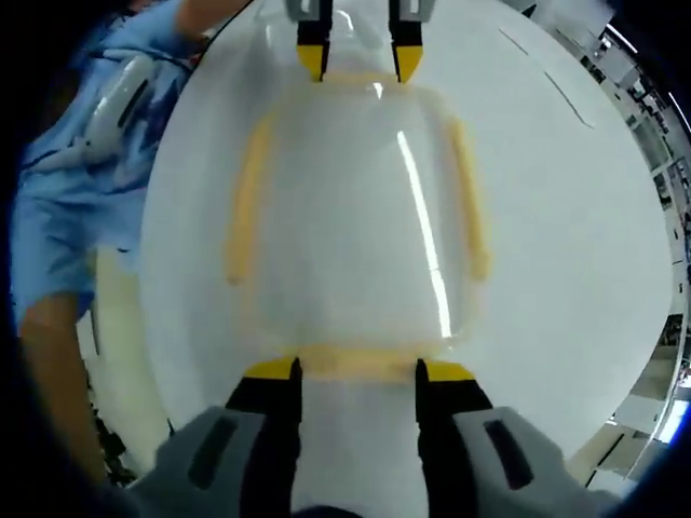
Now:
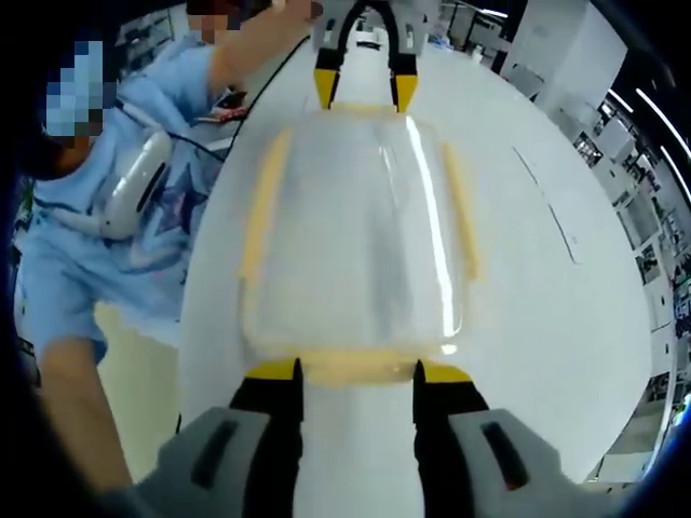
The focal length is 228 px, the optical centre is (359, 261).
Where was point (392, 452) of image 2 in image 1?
[406, 299]
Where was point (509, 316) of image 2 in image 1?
[523, 138]
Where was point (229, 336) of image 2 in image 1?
[191, 179]
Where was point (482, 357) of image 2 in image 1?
[503, 170]
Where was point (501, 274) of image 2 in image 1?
[502, 101]
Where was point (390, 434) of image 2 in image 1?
[398, 264]
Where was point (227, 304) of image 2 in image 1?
[193, 152]
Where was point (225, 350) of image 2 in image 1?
[185, 195]
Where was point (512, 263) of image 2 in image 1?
[512, 97]
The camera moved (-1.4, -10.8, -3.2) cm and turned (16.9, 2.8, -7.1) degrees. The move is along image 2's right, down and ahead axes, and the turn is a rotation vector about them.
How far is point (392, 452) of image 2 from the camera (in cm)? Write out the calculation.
Same point in image 1: (406, 299)
Lens distortion: too large to triangulate
Depth: about 14.4 cm
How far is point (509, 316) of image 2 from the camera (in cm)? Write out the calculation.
Same point in image 1: (523, 138)
Lens distortion: too large to triangulate
Depth: about 20.8 cm
